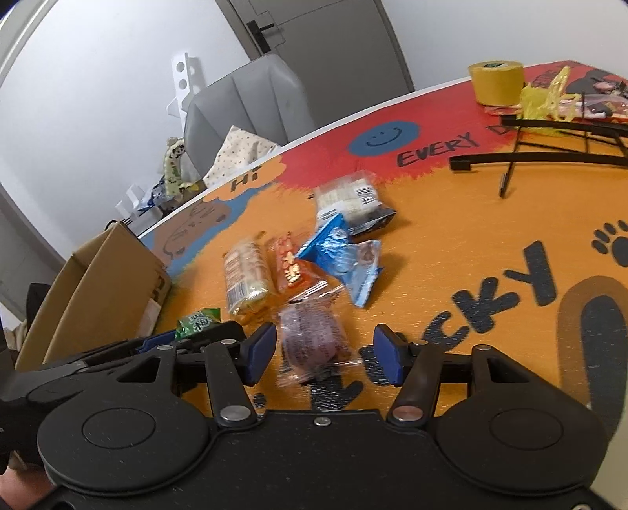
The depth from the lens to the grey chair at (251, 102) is 88 cm.
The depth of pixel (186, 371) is 9 cm.
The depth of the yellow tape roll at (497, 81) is 27 cm.
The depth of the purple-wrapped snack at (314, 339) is 14 cm.
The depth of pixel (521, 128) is 24 cm.
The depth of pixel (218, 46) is 134 cm.
